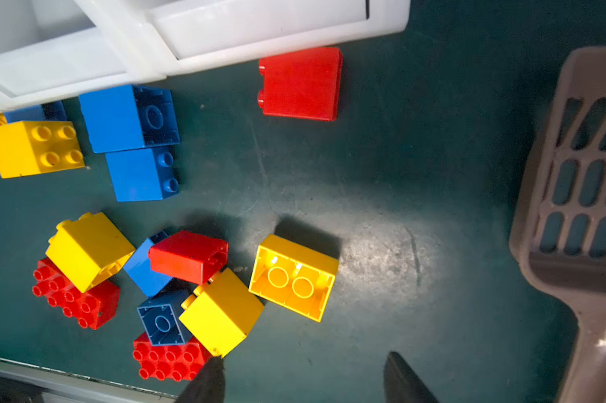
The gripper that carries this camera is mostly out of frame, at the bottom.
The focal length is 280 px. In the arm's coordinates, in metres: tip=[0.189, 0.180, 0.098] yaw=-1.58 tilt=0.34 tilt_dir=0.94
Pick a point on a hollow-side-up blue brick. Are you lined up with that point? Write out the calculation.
Hollow-side-up blue brick: at (129, 113)
Going straight down, the gripper lands at: (327, 275)
Offset right in the picture ≈ -0.113 m
Offset up in the picture ≈ 0.084 m
Picture right, in the arm's axes = (cos(yaw), sin(yaw)) = (cos(-1.58), sin(-1.58)) = (-0.009, -1.000)
Picture up, in the arm's axes = (-sin(yaw), cos(yaw)) = (1.000, -0.009)
Move = offset right × picture right + offset up × picture up = -0.113 × (-0.009, -1.000) + 0.084 × (1.000, -0.009) = (0.085, 0.112) m
Target = tip + move = (0.189, 0.180) + (0.085, 0.112) = (0.274, 0.292) m
Length of the move = √(0.085² + 0.112²) = 0.141 m
Lined up (within 0.02 m)? 0.141 ≥ 0.02, so no
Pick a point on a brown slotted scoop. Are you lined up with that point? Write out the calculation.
Brown slotted scoop: at (598, 238)
Going straight down, the gripper lands at: (327, 275)
Offset right in the picture ≈ 0.132 m
Offset up in the picture ≈ 0.027 m
Picture right, in the arm's axes = (cos(yaw), sin(yaw)) = (cos(-1.58), sin(-1.58)) = (-0.009, -1.000)
Picture up, in the arm's axes = (-sin(yaw), cos(yaw)) = (1.000, -0.009)
Move = offset right × picture right + offset up × picture up = 0.132 × (-0.009, -1.000) + 0.027 × (1.000, -0.009) = (0.026, -0.132) m
Target = tip + move = (0.189, 0.180) + (0.026, -0.132) = (0.215, 0.048) m
Length of the move = √(0.026² + (-0.132)²) = 0.135 m
Lined up (within 0.02 m)? 0.135 ≥ 0.02, so no
